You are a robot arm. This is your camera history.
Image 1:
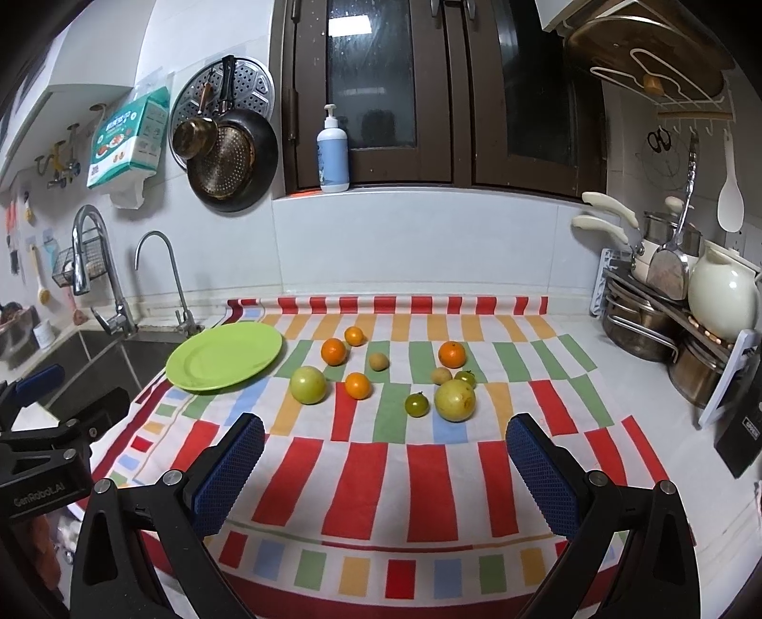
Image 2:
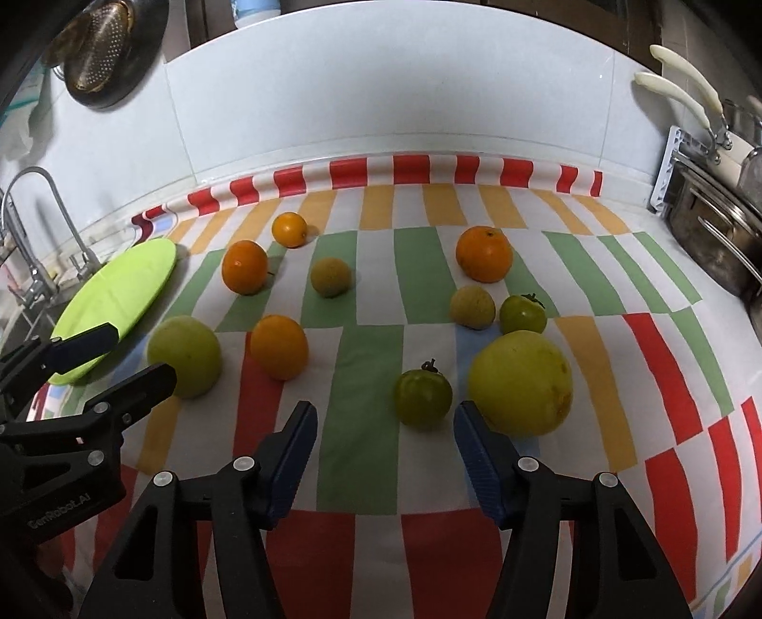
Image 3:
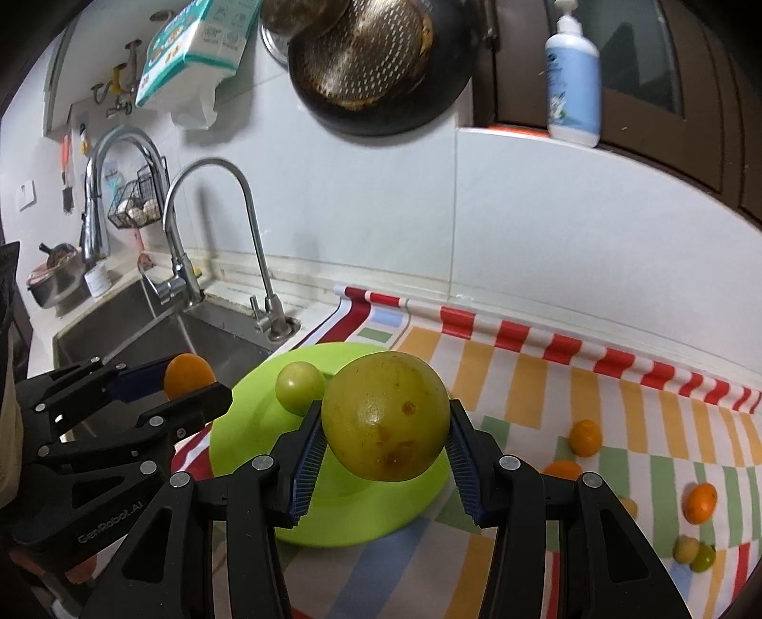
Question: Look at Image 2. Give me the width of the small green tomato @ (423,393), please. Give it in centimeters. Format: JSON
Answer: {"answer_cm": 2.7}

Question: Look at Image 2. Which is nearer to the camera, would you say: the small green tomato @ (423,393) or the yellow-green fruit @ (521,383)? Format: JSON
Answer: {"answer": "yellow-green fruit"}

